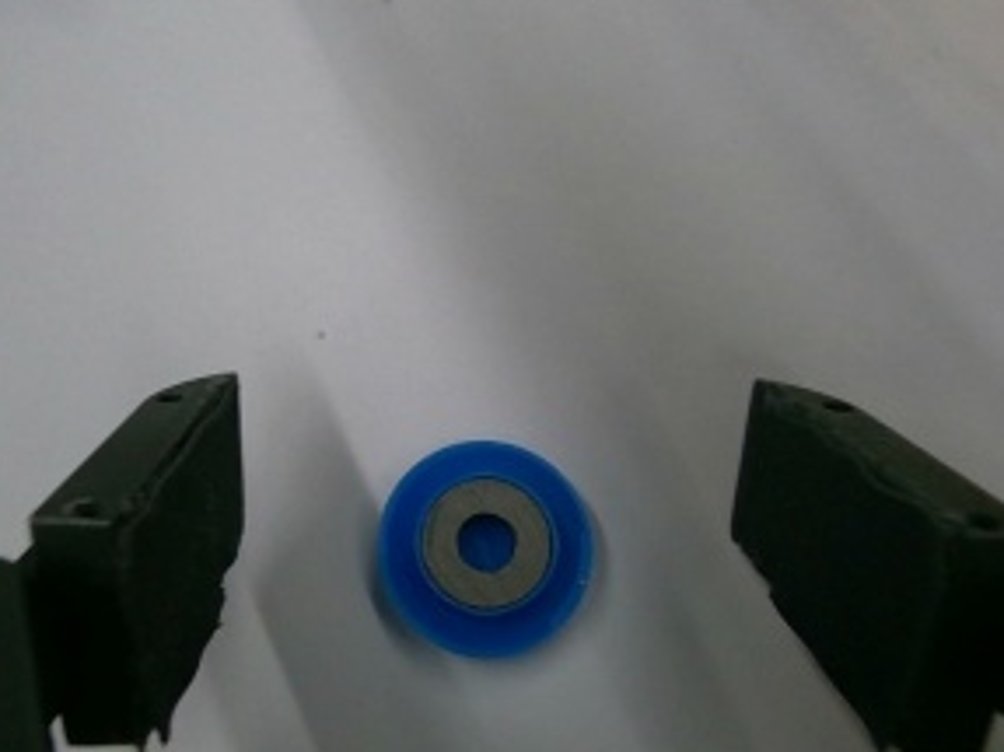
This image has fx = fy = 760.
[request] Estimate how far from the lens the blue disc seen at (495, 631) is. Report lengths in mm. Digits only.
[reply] 99
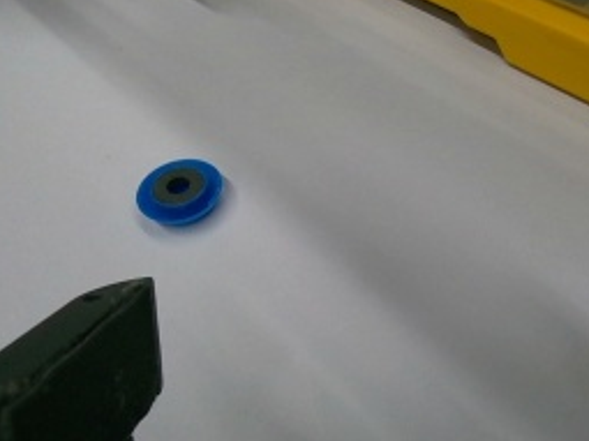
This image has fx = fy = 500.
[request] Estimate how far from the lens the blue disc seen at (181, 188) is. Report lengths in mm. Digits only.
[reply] 176
